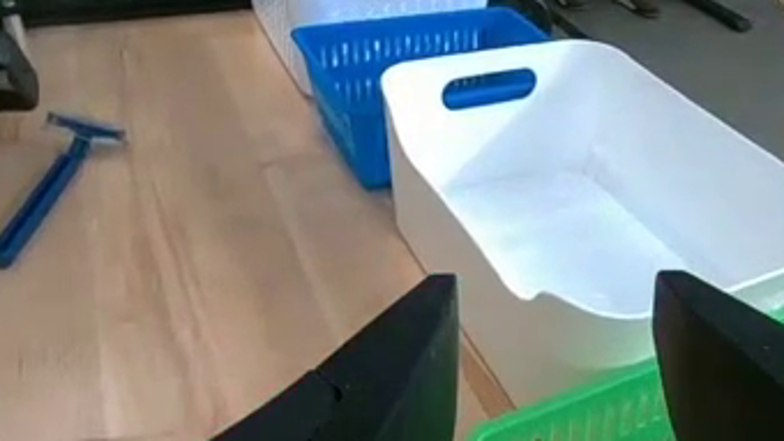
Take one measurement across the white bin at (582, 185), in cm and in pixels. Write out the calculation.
True size ≈ 16.0 cm
Edges: (416, 251), (736, 133)
Size in pixels = √((736 - 416)² + (251 - 133)²) = 341 px
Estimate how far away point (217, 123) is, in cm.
47.1
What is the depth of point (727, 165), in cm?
35.0
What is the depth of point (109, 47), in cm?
54.4
